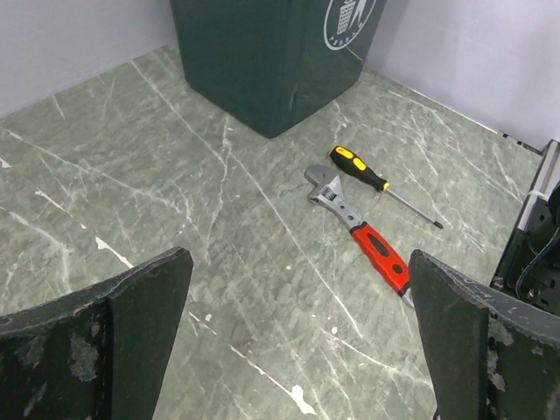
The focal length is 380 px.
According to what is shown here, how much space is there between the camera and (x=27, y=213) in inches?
19.40

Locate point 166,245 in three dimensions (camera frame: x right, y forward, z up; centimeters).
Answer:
(-13.8, 47.9, -4.4)

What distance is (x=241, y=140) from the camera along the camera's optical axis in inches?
23.82

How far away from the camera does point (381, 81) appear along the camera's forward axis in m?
0.745

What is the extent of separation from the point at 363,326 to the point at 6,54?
60.5 cm

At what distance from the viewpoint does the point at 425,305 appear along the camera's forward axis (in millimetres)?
123

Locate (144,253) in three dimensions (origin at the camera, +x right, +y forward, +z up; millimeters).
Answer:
(-162, 471, -52)

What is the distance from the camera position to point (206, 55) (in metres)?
0.581

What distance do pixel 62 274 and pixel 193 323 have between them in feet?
0.530

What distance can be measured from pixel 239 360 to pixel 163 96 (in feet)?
1.500

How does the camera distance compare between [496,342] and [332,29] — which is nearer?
[496,342]

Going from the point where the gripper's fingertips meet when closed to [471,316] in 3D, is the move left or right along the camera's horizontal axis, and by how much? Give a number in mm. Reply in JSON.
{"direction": "right", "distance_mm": 39}

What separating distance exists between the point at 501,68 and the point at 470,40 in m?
0.078

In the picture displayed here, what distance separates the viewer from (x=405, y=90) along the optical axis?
2.414 feet

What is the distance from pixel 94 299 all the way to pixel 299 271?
38.5cm

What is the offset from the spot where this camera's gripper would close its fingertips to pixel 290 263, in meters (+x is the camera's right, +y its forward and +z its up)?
(0.006, 0.326, -0.049)

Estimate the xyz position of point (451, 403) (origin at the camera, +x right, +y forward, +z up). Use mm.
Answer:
(47, 99, -54)

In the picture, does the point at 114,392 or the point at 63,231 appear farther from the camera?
the point at 63,231

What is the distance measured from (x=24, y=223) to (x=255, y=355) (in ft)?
1.066

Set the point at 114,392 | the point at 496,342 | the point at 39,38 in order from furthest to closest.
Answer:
1. the point at 39,38
2. the point at 114,392
3. the point at 496,342

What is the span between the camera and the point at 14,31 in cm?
55.0

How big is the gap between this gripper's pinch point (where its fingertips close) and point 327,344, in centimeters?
30.1

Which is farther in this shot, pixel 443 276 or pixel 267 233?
pixel 267 233

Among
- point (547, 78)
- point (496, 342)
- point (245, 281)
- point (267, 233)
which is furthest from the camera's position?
point (547, 78)

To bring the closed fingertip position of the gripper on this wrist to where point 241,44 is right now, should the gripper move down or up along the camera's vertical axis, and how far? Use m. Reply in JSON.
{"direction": "up", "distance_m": 0.240}

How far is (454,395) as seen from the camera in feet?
0.320

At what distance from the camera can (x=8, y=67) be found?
567 millimetres
